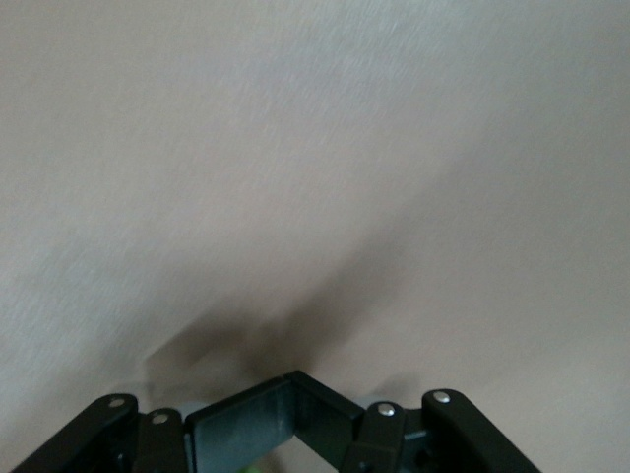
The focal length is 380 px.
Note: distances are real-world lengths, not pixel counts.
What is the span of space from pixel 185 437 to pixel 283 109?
105 millimetres

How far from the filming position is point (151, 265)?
0.444ft

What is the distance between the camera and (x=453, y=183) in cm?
14.1

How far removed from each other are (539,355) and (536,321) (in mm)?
15

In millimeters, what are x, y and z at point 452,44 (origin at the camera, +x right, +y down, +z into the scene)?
(48, -69, 134)

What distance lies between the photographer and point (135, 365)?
14.0 cm

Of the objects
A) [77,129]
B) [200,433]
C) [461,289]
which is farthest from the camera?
[461,289]

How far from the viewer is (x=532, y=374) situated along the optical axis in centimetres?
15.6

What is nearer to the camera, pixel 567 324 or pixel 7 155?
pixel 7 155

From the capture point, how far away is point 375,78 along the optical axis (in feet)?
0.44

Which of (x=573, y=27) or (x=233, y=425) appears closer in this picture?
(x=233, y=425)

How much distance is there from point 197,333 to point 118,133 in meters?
0.07

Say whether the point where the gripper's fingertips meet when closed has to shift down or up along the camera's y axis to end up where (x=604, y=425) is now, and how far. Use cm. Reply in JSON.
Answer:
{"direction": "down", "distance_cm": 2.1}

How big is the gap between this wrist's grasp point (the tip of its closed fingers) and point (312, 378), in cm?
3.1

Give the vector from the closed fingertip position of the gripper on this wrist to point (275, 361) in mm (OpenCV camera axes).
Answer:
(-5, -13, -19)

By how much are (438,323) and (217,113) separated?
113 millimetres

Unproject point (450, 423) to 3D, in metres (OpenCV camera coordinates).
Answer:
(0.035, 0.049, 0.100)

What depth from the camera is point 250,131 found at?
13.2cm

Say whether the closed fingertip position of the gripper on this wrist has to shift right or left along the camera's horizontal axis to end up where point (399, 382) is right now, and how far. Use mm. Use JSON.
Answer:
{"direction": "right", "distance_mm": 43}

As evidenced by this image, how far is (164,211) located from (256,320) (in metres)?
0.05

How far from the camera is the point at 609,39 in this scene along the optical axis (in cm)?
13.9

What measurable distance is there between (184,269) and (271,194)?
0.135ft

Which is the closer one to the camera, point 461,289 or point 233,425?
point 233,425

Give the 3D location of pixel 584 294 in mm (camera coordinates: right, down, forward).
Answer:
(108, 23, 153)

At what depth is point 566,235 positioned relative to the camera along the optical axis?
0.487ft

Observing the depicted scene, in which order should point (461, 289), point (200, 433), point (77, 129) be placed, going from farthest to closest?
point (461, 289) > point (77, 129) > point (200, 433)

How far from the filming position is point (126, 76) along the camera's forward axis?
0.414 ft
